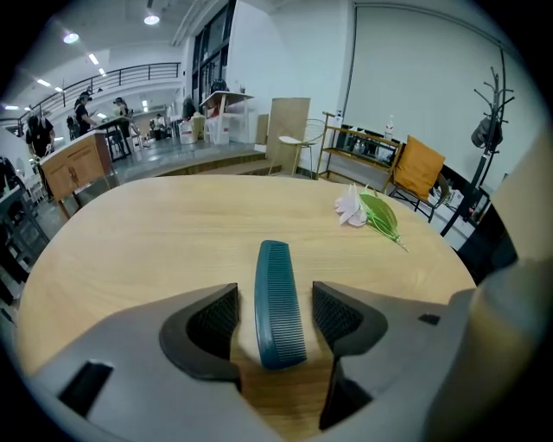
[INFO] the point at 284,163 depth value: 5.7 feet
[INFO] spatial distance the point at 295,162 to the point at 244,151: 2.6 feet
[INFO] the point at 341,157 depth (from camera): 4.3 feet
